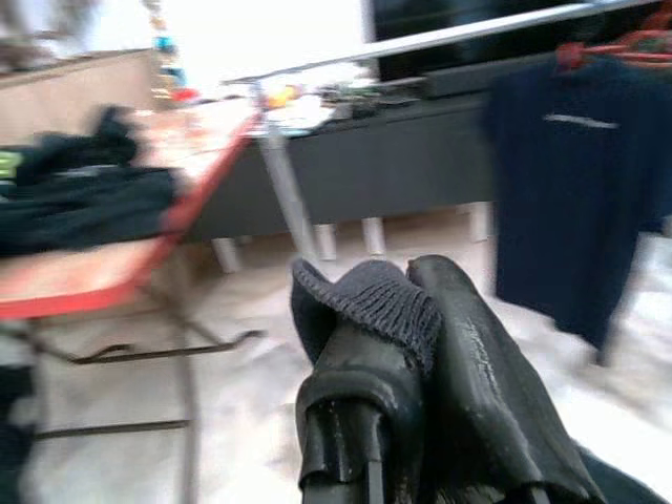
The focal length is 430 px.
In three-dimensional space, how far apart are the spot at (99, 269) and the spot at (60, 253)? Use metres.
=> ~0.085 m
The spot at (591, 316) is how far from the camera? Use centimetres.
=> ~101.7 cm
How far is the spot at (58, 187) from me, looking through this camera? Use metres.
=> ~0.511 m
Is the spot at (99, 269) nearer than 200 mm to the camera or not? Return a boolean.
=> false
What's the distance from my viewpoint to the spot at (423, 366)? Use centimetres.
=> ~6.4 cm
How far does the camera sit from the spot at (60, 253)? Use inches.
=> ~19.1 in
